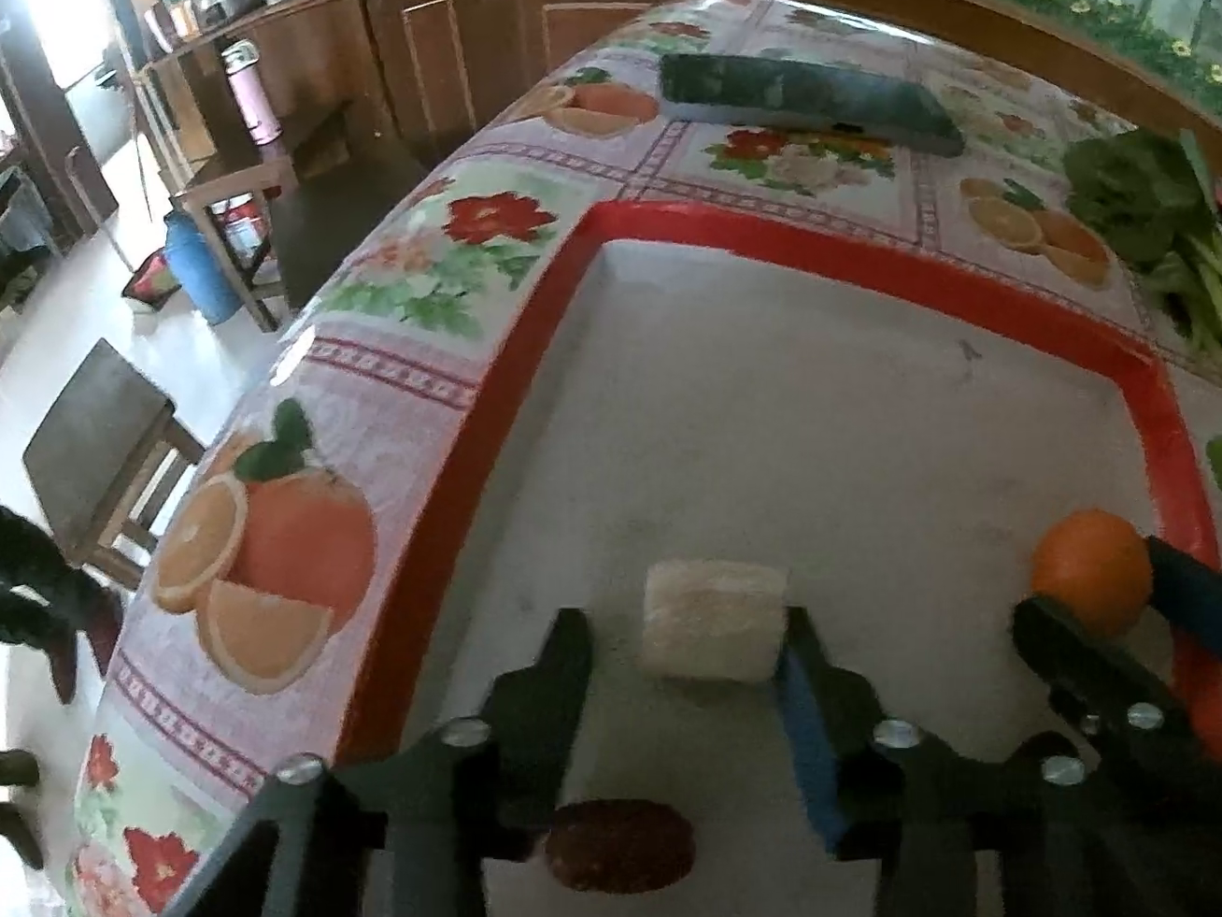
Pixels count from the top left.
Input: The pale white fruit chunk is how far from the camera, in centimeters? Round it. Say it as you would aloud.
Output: eleven centimetres
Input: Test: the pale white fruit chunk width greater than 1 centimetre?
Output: yes
